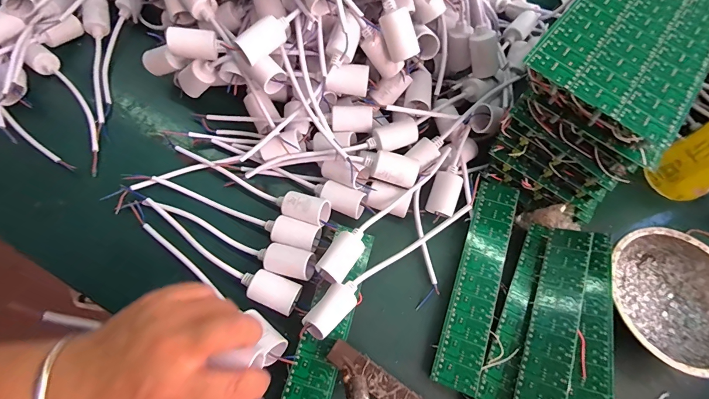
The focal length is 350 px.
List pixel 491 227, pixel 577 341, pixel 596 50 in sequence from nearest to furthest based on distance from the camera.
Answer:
pixel 596 50
pixel 577 341
pixel 491 227

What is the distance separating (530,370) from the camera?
0.963 feet

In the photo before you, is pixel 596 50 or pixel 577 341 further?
pixel 577 341

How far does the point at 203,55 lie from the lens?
364 mm

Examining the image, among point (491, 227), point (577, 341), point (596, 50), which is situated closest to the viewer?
point (596, 50)

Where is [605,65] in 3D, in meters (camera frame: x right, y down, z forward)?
(0.186, -0.100, 0.261)

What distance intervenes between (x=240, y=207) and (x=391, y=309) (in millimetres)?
191

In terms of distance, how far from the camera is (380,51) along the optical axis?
353mm

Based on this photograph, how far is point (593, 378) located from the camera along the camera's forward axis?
28.7 cm

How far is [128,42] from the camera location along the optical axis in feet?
1.511

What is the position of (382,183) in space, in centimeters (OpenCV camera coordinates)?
(2.8, -1.6, 35.9)

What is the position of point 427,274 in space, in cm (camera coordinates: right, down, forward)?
(7.2, 7.5, 35.0)

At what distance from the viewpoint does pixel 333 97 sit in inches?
15.34

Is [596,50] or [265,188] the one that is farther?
[265,188]

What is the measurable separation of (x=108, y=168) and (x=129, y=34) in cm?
20.4

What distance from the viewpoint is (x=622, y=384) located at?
1.094 feet

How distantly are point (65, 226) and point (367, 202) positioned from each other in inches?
11.84

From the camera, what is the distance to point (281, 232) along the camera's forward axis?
33.8cm

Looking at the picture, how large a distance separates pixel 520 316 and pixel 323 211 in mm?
211

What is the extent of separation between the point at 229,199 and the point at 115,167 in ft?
0.423

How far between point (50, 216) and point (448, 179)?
405 mm

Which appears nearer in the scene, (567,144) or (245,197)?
(567,144)

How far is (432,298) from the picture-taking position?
34.0 centimetres
